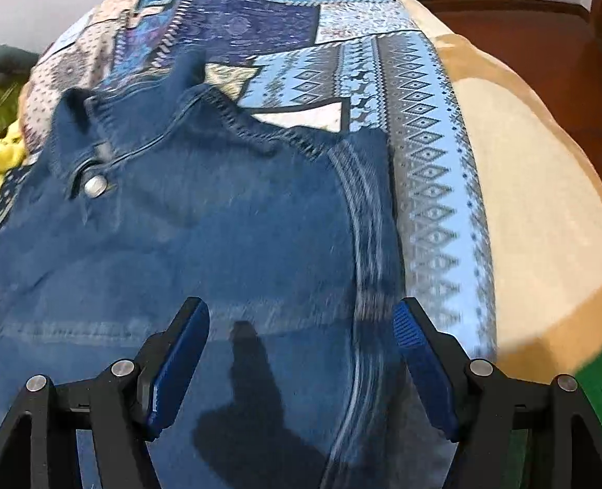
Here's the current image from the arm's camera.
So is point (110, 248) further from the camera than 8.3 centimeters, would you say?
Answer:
Yes.
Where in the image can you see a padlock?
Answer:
I don't see the padlock anywhere in the frame.
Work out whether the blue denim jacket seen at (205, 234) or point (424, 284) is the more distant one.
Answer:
The blue denim jacket seen at (205, 234).
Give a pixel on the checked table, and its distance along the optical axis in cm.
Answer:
I can't see the checked table here.
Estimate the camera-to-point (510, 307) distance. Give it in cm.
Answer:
12.8 centimeters.
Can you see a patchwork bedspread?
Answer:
Yes.
